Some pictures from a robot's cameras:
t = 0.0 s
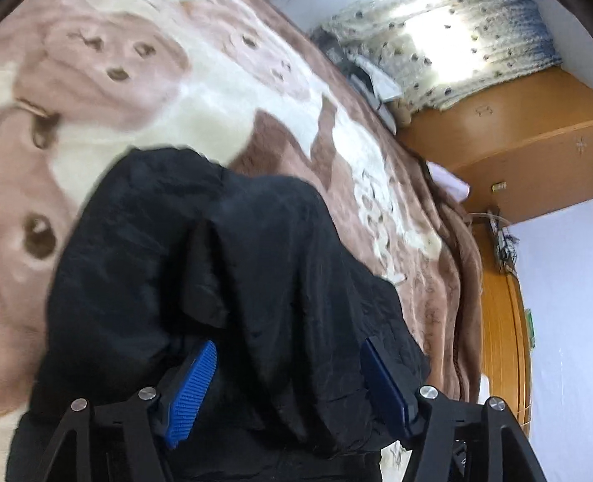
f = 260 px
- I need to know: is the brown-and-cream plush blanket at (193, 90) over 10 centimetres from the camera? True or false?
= True
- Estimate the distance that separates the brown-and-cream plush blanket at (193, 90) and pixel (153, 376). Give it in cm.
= 32.7
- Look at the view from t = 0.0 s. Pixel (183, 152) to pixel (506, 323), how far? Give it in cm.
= 132.6
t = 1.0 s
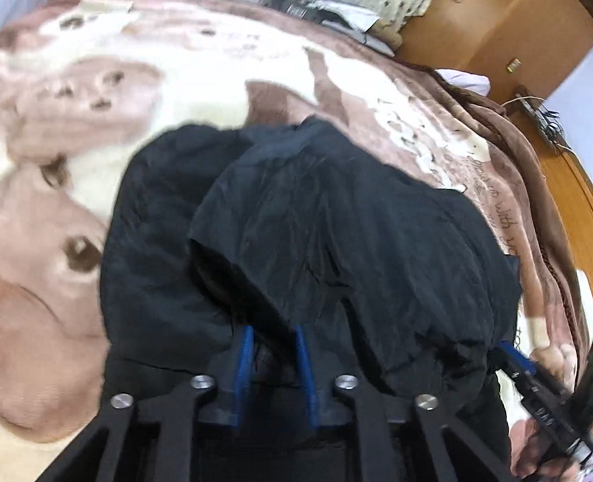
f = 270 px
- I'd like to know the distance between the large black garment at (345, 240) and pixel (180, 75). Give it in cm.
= 35.9
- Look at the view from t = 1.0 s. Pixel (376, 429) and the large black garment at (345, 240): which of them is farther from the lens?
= large black garment at (345, 240)
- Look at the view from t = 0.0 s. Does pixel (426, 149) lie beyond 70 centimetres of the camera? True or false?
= True
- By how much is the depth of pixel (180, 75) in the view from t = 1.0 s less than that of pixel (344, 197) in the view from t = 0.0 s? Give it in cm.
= 17.0
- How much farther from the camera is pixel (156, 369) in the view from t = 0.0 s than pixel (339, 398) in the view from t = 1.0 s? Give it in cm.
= 5.8
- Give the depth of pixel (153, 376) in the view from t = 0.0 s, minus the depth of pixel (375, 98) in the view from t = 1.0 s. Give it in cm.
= -43.3
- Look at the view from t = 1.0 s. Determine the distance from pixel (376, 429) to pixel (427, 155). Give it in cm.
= 56.4
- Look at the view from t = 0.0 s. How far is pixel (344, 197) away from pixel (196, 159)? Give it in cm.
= 36.7
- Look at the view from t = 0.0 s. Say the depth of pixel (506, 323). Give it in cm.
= 85.5
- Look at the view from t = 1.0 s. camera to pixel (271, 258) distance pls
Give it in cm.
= 13.8
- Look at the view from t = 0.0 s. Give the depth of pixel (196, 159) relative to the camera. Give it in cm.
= 16.2
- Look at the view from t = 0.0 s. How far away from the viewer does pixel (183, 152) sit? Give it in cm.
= 15.8
